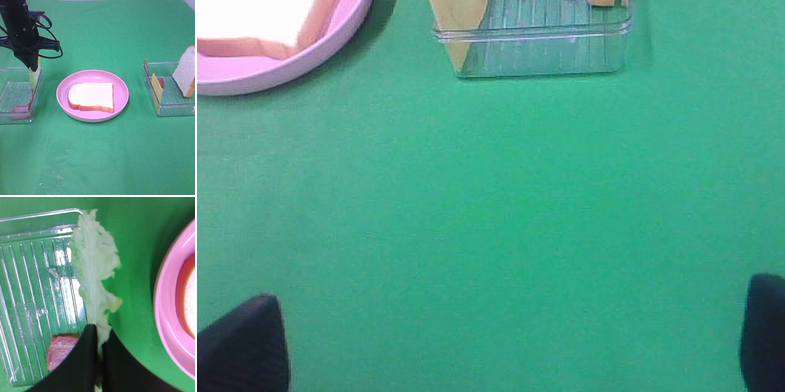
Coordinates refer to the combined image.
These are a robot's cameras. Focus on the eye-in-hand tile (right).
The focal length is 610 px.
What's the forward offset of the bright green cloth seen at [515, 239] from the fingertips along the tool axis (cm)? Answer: 22.8 cm forward.
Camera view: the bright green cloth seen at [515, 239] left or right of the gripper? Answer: My answer: right.
